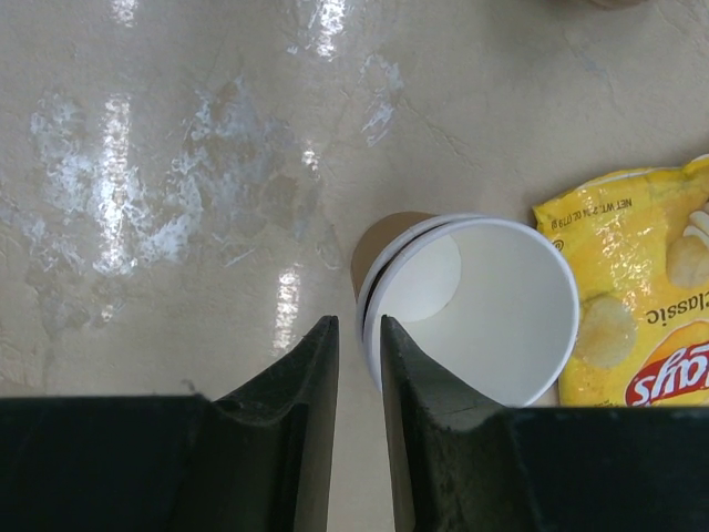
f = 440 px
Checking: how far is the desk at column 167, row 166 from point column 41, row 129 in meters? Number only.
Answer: 0.060
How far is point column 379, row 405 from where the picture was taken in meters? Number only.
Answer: 0.293
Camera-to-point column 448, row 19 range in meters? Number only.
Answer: 0.234
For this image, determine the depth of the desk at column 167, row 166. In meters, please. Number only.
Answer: 0.228
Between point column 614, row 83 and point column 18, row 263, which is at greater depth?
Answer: point column 614, row 83
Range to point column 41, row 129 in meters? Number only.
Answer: 0.212
